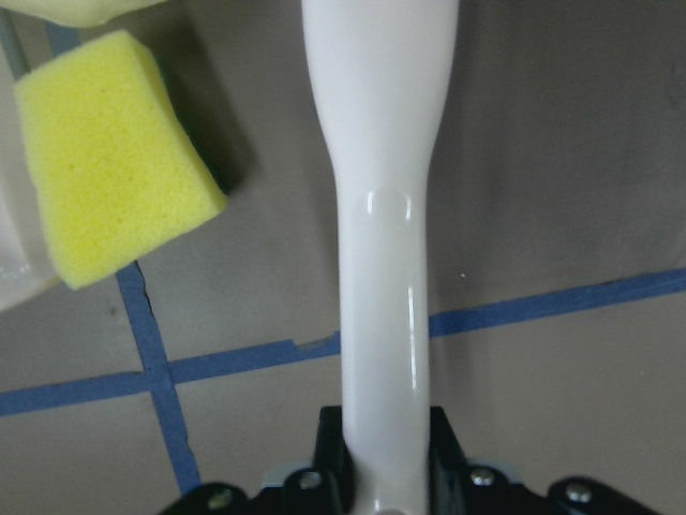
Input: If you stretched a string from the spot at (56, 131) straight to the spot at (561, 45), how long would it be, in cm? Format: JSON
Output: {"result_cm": 16.6}
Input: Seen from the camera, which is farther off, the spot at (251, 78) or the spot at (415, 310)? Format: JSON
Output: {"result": "spot at (251, 78)"}
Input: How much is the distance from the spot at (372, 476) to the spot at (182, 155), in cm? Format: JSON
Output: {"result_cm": 10.6}
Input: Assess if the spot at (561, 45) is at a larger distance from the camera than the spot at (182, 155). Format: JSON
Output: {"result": true}
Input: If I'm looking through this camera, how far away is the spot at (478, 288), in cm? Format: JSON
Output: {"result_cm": 19.3}
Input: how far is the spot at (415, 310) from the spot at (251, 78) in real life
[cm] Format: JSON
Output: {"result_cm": 9.9}
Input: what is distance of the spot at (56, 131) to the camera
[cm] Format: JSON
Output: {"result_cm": 14.4}
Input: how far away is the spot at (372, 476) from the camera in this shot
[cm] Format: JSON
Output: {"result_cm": 13.0}
